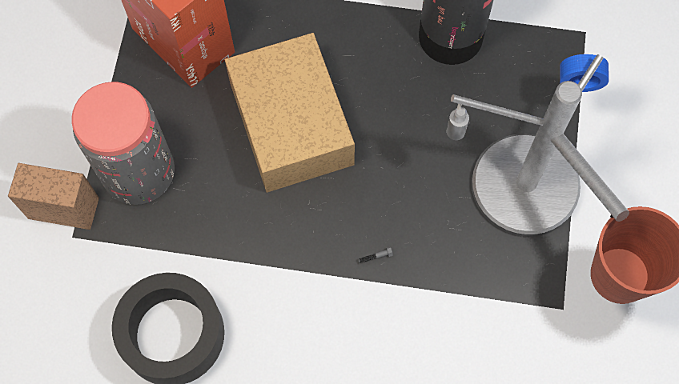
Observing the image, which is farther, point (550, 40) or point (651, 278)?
point (550, 40)

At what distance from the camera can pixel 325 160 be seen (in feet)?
3.677

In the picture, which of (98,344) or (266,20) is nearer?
(98,344)

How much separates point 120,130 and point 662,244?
0.534 meters

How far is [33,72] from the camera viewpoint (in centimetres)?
120.6

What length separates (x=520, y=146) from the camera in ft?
3.790

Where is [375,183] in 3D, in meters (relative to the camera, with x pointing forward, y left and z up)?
(1.156, -0.040, 0.009)

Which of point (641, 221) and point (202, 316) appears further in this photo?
point (202, 316)

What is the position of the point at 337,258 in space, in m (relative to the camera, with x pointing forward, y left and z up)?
(1.127, 0.002, -0.072)

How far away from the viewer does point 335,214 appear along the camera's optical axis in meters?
1.144

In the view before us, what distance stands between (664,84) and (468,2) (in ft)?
0.929

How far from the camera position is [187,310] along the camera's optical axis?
1.108m

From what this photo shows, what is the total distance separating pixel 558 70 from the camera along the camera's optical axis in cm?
120.3

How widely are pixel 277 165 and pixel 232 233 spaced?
0.099 meters

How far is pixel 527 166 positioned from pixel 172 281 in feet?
1.272

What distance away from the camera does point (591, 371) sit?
1.084 m

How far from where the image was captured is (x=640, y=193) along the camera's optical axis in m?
1.152
